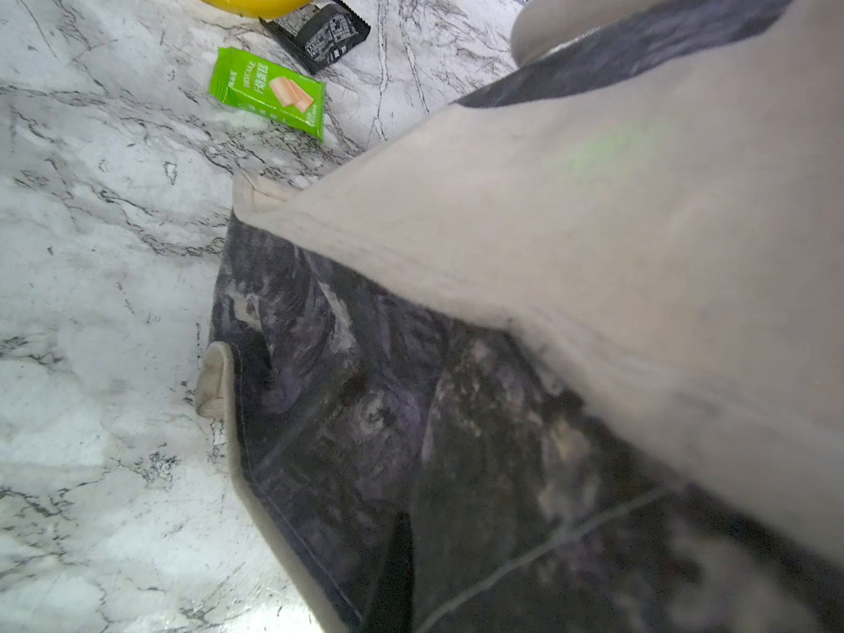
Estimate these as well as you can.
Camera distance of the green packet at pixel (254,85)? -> roughly 26.5 cm
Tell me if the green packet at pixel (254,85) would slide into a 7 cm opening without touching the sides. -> yep
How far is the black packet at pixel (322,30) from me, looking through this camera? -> roughly 29.2 cm
